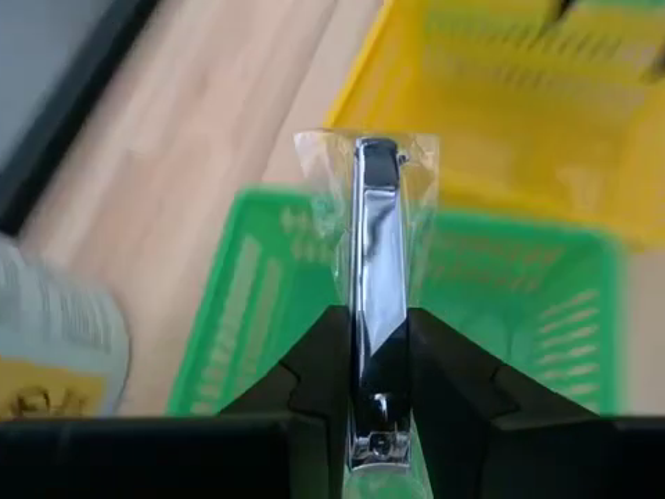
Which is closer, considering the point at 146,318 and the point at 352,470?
the point at 352,470

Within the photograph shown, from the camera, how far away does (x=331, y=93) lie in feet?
0.919

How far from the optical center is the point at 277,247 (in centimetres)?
21.2

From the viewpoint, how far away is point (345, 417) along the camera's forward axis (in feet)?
0.269

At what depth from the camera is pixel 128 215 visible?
0.869 ft

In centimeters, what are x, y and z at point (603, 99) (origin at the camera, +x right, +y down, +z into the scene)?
(14.6, -8.1, 23.8)

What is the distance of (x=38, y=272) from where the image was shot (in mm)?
197

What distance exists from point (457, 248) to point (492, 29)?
0.128 meters

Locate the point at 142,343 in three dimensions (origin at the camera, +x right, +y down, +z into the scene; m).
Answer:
(-0.099, 0.049, 0.234)

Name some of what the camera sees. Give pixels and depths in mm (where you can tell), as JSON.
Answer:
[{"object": "clear wrapper", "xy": [374, 237]}, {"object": "green bin", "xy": [499, 319], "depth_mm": 211}]

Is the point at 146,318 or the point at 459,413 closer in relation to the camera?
the point at 459,413

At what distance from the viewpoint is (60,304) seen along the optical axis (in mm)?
198

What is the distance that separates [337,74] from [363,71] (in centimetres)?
8.3

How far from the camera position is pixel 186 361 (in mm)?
170

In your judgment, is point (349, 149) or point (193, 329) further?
point (193, 329)

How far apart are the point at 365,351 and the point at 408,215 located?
3.2cm

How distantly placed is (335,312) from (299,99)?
0.211 meters

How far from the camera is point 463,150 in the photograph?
0.251 m
